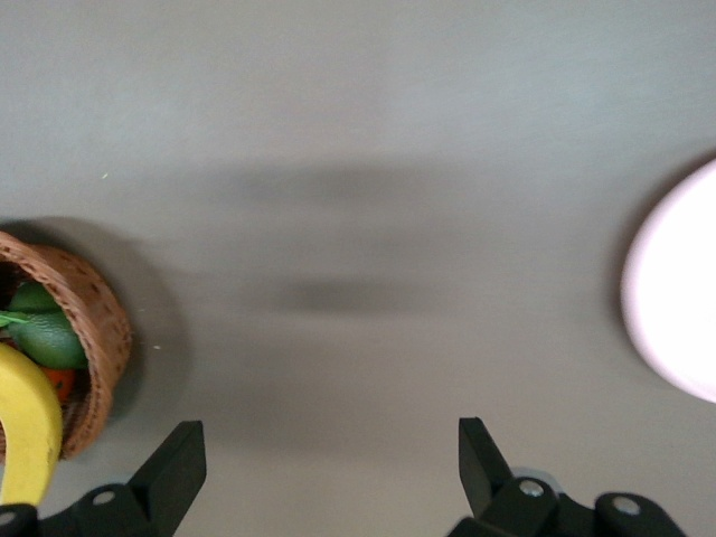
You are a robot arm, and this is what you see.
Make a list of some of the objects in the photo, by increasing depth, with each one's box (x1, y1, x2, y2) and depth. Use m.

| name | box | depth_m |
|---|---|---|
| white round plate | [621, 161, 716, 403] | 0.313 |
| yellow banana | [0, 343, 63, 506] | 0.351 |
| green avocado | [7, 311, 87, 369] | 0.360 |
| green avocado | [7, 282, 60, 313] | 0.363 |
| brown wicker basket | [0, 232, 131, 459] | 0.388 |

